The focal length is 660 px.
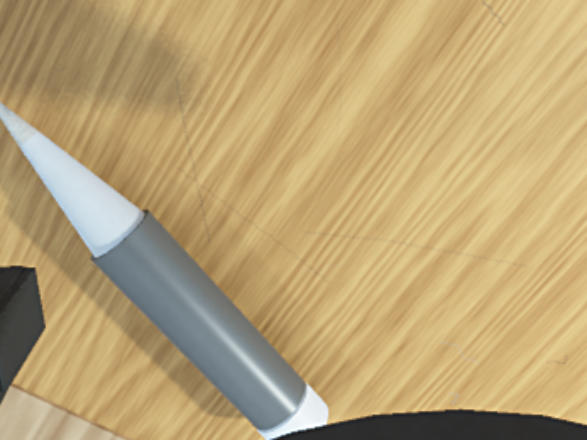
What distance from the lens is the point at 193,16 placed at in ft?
0.491

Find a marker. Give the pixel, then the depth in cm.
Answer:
(173, 291), 16.2 cm

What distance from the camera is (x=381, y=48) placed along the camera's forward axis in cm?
15.1

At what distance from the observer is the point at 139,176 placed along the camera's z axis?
0.168m

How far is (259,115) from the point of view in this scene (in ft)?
0.523

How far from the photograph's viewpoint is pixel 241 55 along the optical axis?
0.502 feet

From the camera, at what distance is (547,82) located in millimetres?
153

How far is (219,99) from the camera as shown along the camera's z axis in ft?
0.518
